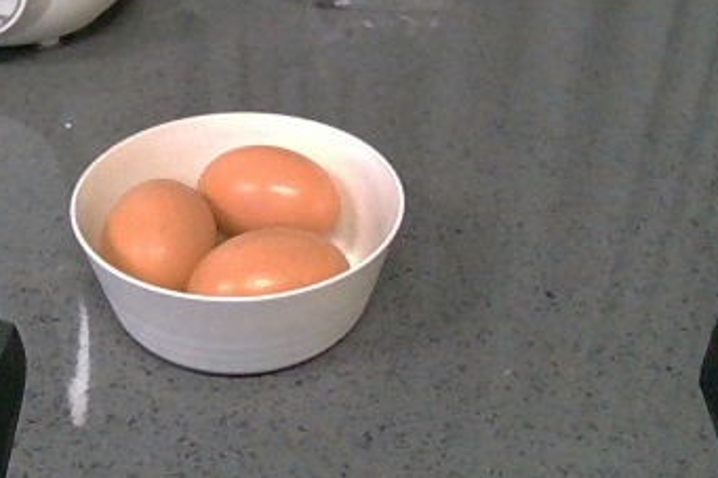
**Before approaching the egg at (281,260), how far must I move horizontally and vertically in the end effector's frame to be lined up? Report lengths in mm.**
8 mm left and 99 mm down

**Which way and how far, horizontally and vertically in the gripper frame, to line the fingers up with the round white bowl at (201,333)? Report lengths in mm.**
34 mm left and 116 mm down

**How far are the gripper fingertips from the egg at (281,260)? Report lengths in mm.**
Approximately 177 mm

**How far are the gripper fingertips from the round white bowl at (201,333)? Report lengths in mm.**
Approximately 177 mm

